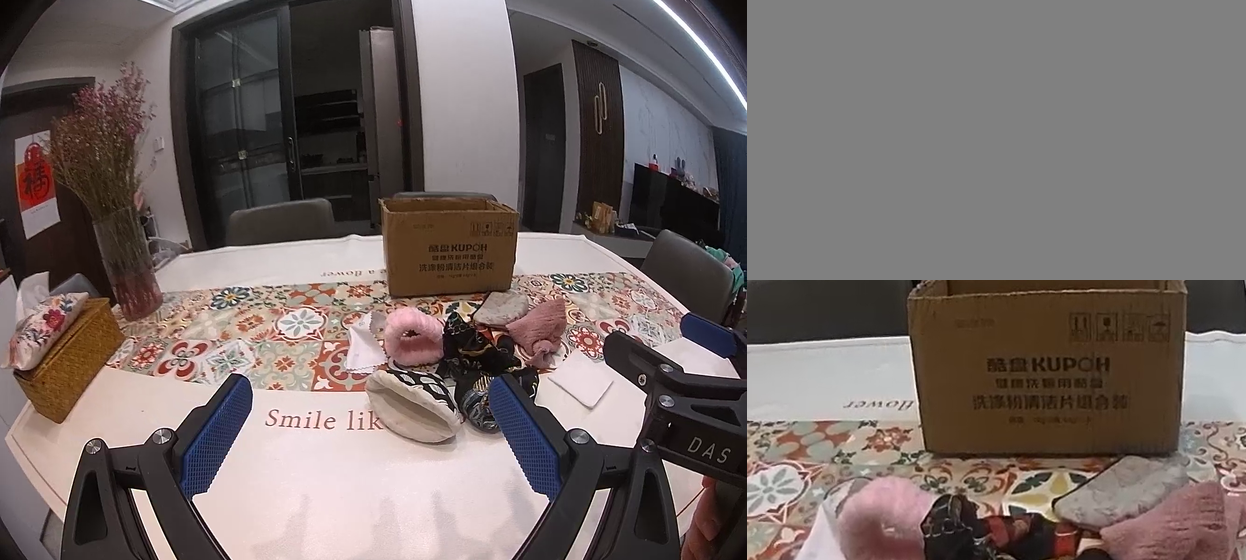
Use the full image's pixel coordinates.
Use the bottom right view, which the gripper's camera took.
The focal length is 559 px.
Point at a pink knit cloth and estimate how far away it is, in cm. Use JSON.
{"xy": [1177, 552], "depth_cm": 33.6}
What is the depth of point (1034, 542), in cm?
38.4
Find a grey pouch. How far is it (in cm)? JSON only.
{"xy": [1118, 493], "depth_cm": 43.0}
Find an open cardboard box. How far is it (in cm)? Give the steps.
Position in the image: (1055, 371)
Endpoints: (911, 359), (1183, 359)
Apparent span = 1183 − 911 = 272 px
True span ≈ 23.0 cm
Depth = focal length × true span / apparent span = 559 × 23.0 / 272 = 47.3 cm
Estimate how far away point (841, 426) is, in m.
0.57
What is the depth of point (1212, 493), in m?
0.33
